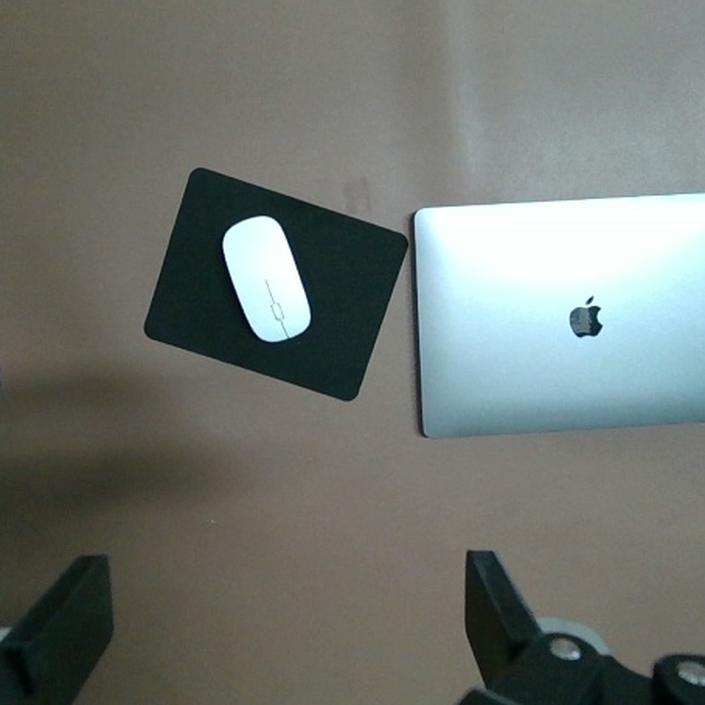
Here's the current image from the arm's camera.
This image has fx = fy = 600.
Would a gripper moving from the silver laptop to the mouse need to go leftward in the frame?
a. no
b. yes
b
What sign is the silver laptop's horizontal offset from centre if rightward counts as positive, negative or positive?
a. negative
b. positive
b
Suppose the right arm holds the mouse and the left arm holds the silver laptop, each across its width. Which arm has its fingers farther apart, left arm or right arm?
a. left arm
b. right arm
a
If a robot planned a grasp for the silver laptop assuming it was the size of the mouse, would it overestimate or underestimate the object's width?
a. underestimate
b. overestimate
a
